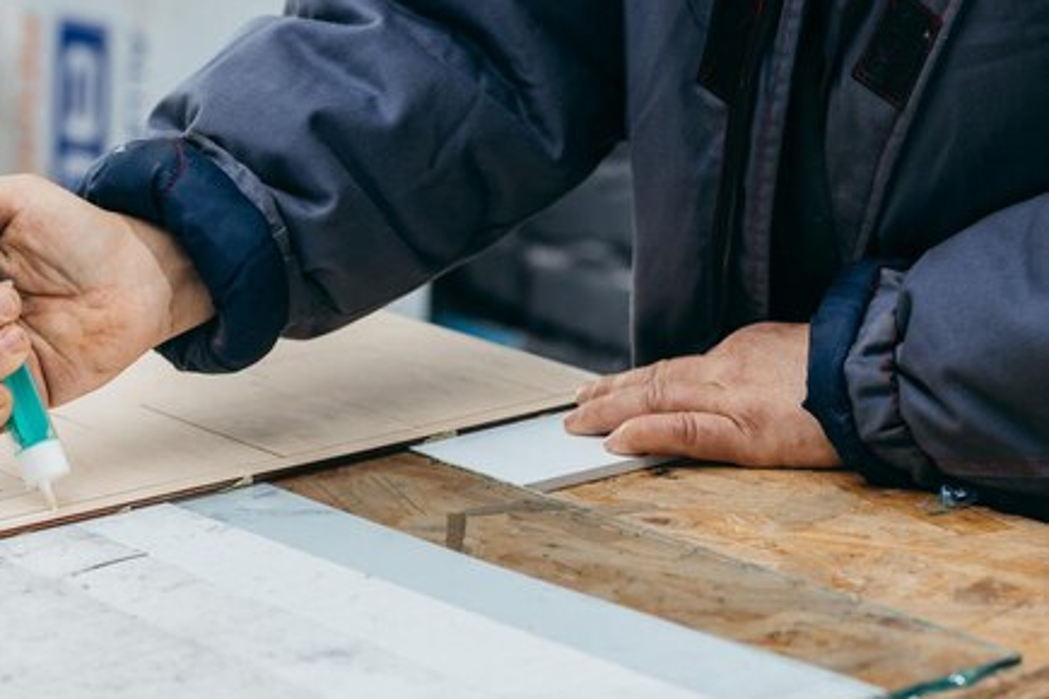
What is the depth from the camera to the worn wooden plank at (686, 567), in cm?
148.8
